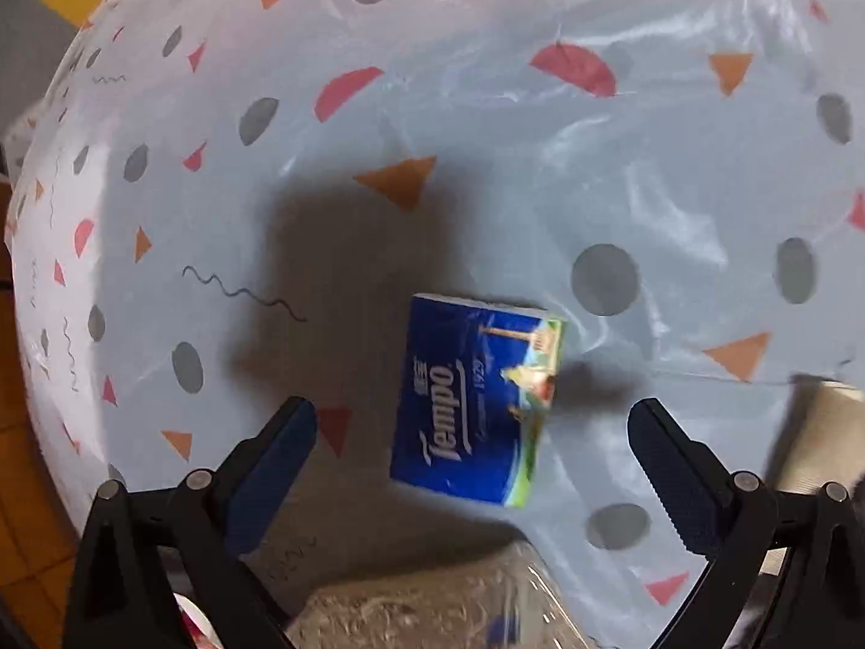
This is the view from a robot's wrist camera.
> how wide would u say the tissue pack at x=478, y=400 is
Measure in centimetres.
approx. 5.1 centimetres
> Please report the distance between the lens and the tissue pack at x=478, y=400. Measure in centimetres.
approx. 12.2 centimetres
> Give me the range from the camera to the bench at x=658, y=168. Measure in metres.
approx. 0.137 metres
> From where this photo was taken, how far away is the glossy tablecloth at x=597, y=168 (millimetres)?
approx. 140 millimetres
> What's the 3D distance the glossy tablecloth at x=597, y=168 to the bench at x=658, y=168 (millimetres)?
approx. 27 millimetres
